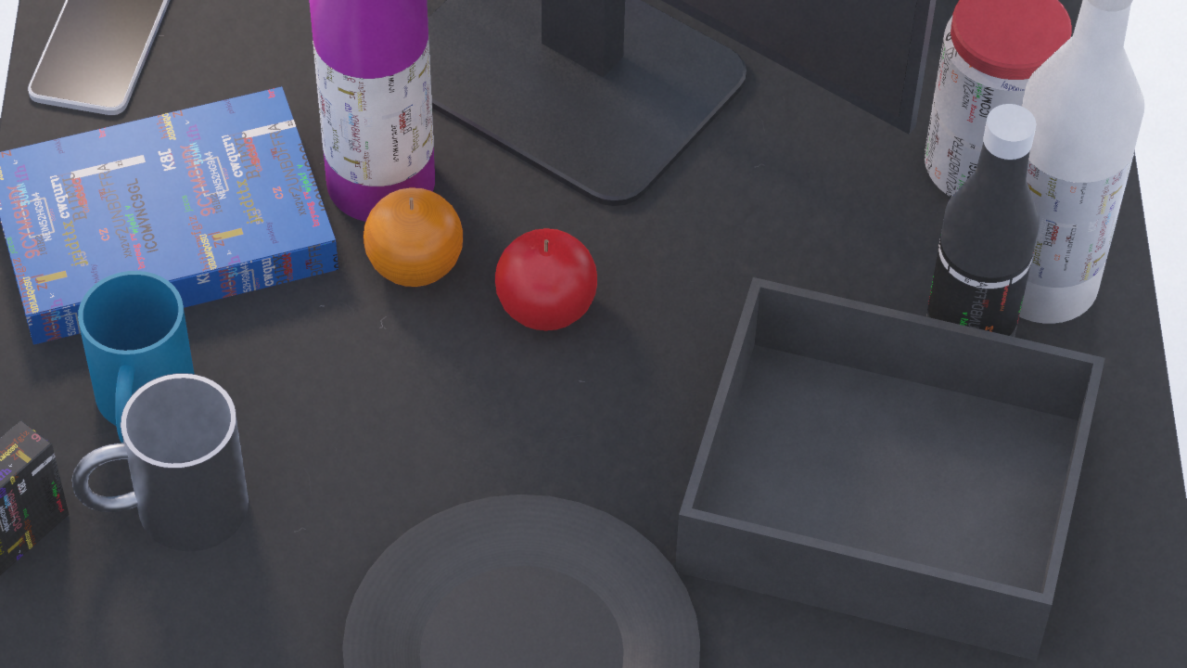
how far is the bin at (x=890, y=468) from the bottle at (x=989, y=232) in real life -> 0.6 feet
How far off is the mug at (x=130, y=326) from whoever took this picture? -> 6.2 feet
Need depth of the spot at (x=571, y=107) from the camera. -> 6.7 feet
